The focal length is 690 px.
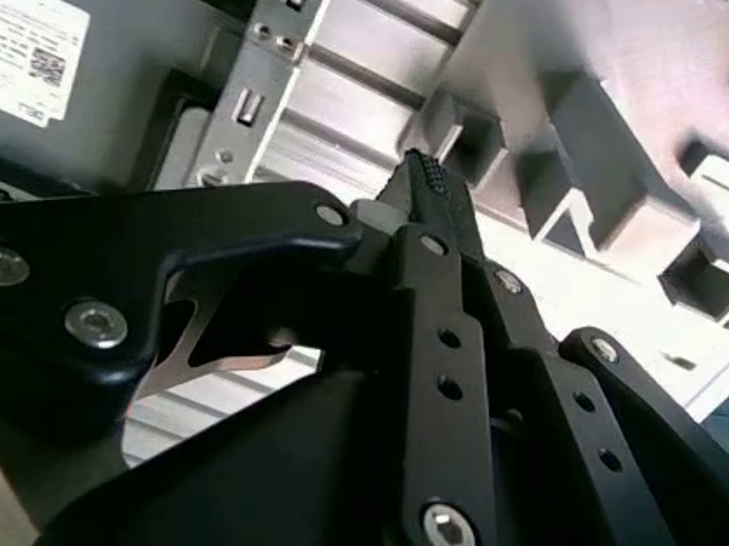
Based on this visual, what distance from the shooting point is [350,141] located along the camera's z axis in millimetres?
384

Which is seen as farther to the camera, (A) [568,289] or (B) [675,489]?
(A) [568,289]

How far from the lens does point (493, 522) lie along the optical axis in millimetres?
70

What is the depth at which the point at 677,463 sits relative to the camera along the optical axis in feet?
0.339

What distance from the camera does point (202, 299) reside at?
100mm

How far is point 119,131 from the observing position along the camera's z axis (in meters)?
0.219

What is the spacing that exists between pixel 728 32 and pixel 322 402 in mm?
337

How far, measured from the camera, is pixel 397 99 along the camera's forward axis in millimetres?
369

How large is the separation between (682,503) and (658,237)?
0.528 feet

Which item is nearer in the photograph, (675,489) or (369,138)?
(675,489)

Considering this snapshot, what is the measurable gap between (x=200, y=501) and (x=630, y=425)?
7.3cm

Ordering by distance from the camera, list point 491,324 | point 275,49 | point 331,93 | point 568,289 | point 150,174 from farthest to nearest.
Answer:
point 568,289 > point 331,93 > point 150,174 > point 275,49 > point 491,324

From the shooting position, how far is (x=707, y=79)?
1.132 ft

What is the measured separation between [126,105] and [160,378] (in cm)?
14.1

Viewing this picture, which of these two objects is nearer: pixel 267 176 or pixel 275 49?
pixel 275 49

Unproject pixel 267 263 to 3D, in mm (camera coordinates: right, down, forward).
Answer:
(-15, -2, 105)

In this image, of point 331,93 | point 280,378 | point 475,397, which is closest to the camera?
point 475,397

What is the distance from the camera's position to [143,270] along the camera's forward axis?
0.284 feet

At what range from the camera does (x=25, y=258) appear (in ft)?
0.263

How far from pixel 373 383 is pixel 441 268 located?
0.030 m

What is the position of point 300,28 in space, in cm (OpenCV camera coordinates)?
(-1.7, -6.6, 18.3)

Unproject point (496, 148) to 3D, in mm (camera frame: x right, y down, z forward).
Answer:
(66, -62, 339)

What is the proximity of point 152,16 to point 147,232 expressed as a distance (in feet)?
0.425
